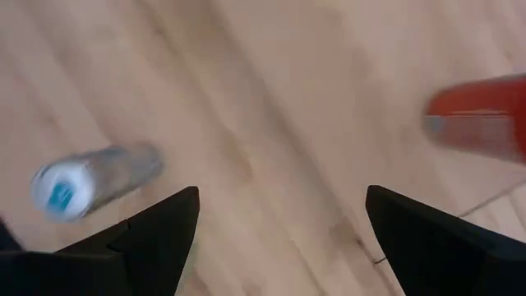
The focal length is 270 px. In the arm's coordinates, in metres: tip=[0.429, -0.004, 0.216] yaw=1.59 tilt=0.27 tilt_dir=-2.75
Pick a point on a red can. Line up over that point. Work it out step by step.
Red can: at (475, 112)
Going straight down, the gripper lands at: (288, 146)
Error right in the image ≈ 0.147 m
Error up in the image ≈ 0.037 m
Image right, in the arm's axes = (cos(yaw), sin(yaw)) = (cos(1.59), sin(1.59)) = (-0.019, 1.000)
Image up, in the arm's axes = (-sin(yaw), cos(yaw)) = (-1.000, -0.019)
Move = error right × image right + error up × image up = 0.147 × (-0.019, 1.000) + 0.037 × (-1.000, -0.019) = (-0.040, 0.146) m
Target = tip + move = (0.429, -0.004) + (-0.040, 0.146) = (0.389, 0.142) m
Distance to move = √((-0.040)² + 0.146²) = 0.151 m
Lined up already (within 0.02 m)? 0.151 ≥ 0.02, so no
